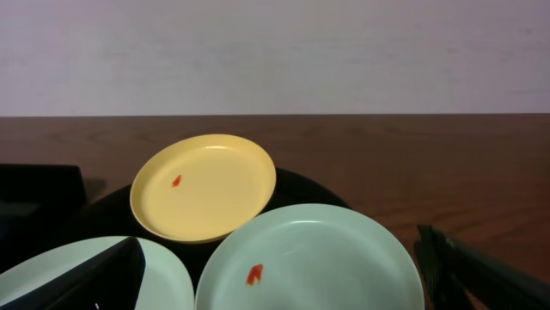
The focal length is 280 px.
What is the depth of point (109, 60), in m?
0.58
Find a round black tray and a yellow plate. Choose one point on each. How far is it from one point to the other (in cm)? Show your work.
Round black tray: at (112, 207), depth ≈ 35.3 cm
Yellow plate: at (206, 185), depth ≈ 37.4 cm
Gap across the image ≈ 11.9 cm
Depth gap = 37.4 - 35.3 = 2.1 cm
Distance = √(gap across the image² + depth gap²) = √(11.9² + 2.1²) = 12.1 cm
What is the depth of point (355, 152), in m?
0.48
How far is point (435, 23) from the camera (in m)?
0.52
